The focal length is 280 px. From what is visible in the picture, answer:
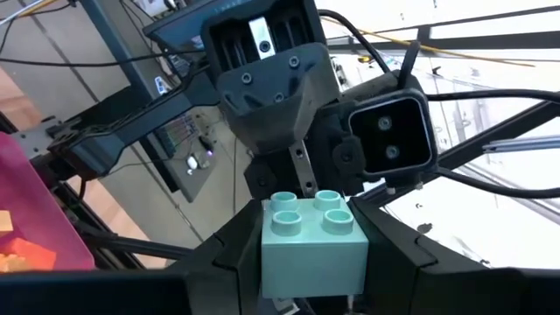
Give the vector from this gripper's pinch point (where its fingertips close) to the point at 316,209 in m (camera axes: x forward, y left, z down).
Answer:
(-0.014, -0.001, -0.002)

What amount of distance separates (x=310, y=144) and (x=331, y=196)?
0.072 meters

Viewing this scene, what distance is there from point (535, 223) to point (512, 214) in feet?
0.684

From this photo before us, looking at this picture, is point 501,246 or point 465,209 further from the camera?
point 465,209

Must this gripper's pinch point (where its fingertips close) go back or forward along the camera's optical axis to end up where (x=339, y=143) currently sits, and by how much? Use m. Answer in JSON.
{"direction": "forward", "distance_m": 0.065}

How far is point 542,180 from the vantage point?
233.7 cm

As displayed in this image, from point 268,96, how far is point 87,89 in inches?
111.31

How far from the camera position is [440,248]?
0.066m

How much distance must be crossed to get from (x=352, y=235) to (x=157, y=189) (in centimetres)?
284.6

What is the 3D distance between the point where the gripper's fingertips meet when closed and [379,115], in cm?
9.5

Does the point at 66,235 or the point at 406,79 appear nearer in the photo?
the point at 406,79

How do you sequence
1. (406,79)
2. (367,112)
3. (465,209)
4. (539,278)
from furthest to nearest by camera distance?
1. (465,209)
2. (406,79)
3. (367,112)
4. (539,278)

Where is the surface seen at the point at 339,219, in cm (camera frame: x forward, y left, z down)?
(8.8, -1.8, 1.8)

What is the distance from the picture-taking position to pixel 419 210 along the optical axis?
4.238 meters

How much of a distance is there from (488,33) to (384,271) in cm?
179.2

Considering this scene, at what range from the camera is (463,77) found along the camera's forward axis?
8.547 feet

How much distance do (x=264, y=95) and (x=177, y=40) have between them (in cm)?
80.8

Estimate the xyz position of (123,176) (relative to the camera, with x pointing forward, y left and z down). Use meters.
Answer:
(2.268, 1.278, 0.130)

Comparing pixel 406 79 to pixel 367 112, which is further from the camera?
pixel 406 79

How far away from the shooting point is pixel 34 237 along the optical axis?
463mm

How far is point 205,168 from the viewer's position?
50.26 inches

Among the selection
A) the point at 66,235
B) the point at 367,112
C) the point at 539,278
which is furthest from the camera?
the point at 66,235

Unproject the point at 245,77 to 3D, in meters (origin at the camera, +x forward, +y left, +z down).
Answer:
(0.143, 0.019, -0.042)

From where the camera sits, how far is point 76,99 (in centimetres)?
221.0

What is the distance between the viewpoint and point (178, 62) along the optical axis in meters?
1.089

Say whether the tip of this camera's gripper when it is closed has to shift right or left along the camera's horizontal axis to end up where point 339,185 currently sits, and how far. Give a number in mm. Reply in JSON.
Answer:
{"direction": "right", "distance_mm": 26}

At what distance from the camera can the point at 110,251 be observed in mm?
582
